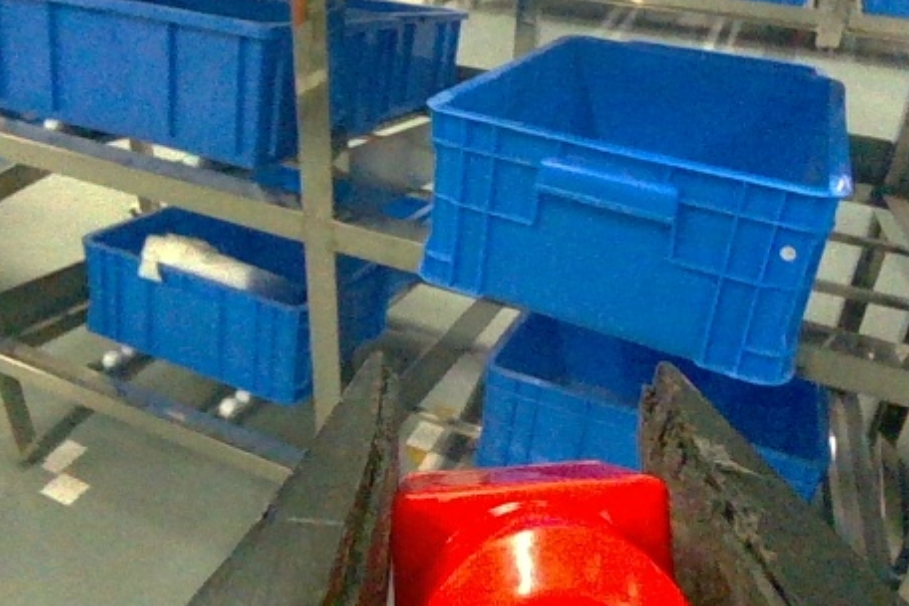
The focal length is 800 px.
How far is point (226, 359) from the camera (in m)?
1.22
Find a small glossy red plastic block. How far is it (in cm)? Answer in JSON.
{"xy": [539, 563], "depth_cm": 7.3}
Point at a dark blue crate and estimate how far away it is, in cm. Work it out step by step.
Location: (676, 172)
Opposite edges: (432, 117), (824, 239)
Size in pixels = √((824 − 432)² + (239 − 117)²) = 411 px
Physical size ≈ 31.1 cm
Distance from the camera = focal length × physical size / size in pixels = 800 × 31.1 / 411 = 60.5 cm
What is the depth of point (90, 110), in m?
1.03
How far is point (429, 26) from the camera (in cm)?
135.5
